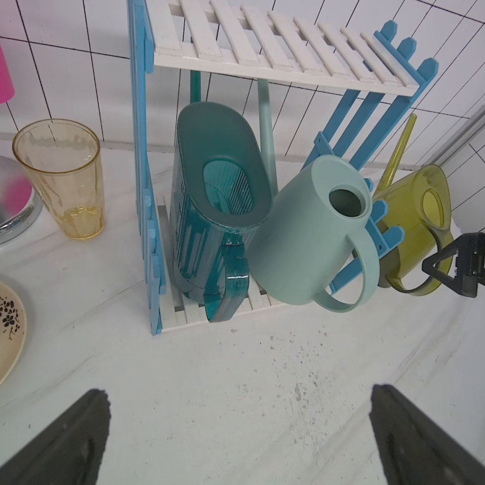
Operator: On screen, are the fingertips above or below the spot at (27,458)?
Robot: In the picture, the fingertips are above the spot at (27,458).
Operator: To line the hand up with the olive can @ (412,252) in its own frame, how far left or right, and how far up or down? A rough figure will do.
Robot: Go 0.26 m to the right and 0.10 m down.
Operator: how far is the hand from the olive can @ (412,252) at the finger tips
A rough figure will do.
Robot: About 0.40 m from the olive can @ (412,252).
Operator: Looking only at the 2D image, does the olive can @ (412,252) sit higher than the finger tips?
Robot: Yes.
